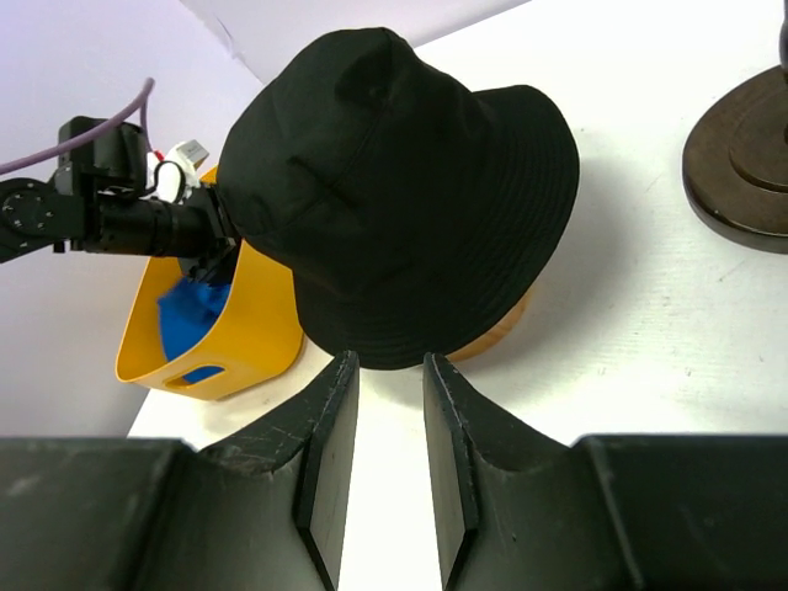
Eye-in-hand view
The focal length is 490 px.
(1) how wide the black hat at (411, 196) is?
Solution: 20.7 centimetres
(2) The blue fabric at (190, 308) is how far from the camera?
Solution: 62.3 centimetres
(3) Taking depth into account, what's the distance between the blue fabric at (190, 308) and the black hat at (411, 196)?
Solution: 44.8 centimetres
